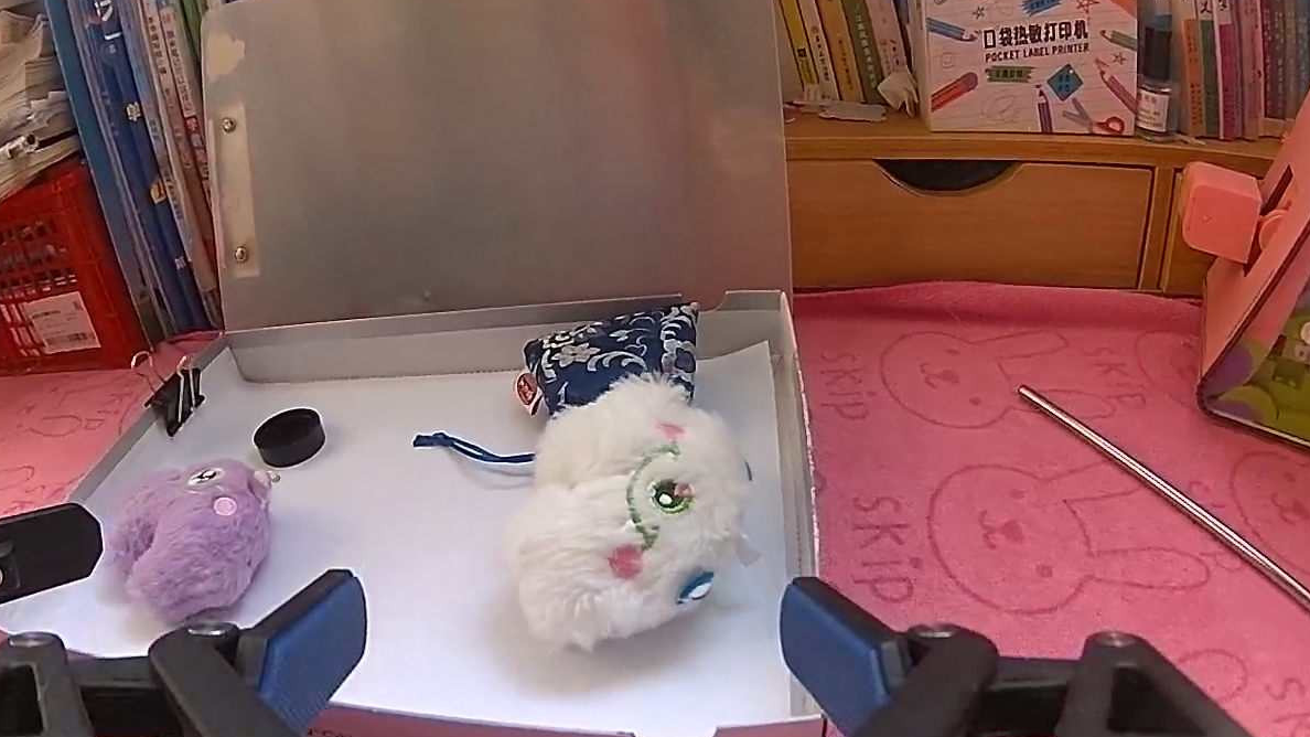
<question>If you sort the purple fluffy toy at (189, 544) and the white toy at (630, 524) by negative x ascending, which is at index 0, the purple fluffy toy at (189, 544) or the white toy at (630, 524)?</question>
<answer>The white toy.</answer>
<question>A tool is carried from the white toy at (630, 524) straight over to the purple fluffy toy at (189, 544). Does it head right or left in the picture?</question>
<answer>Left.</answer>
